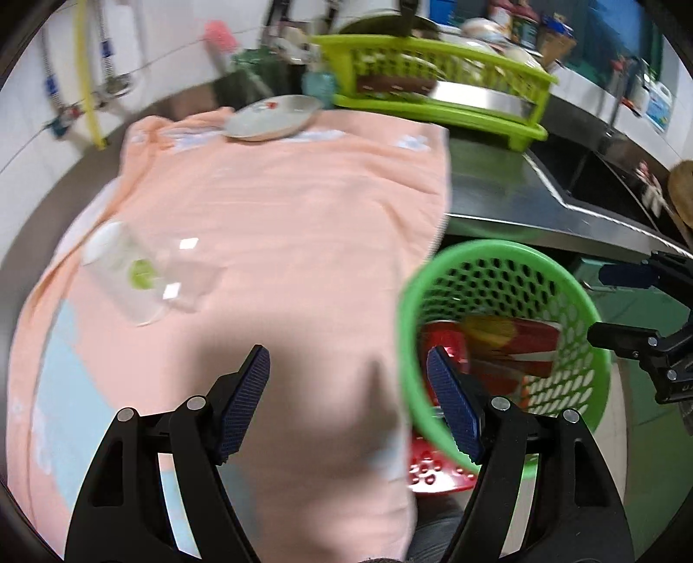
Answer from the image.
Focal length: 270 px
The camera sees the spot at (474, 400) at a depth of 7.4 cm.
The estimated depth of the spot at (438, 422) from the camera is 18.1 cm.
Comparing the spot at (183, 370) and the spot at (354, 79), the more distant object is the spot at (354, 79).
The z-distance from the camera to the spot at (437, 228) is 27.3 cm.
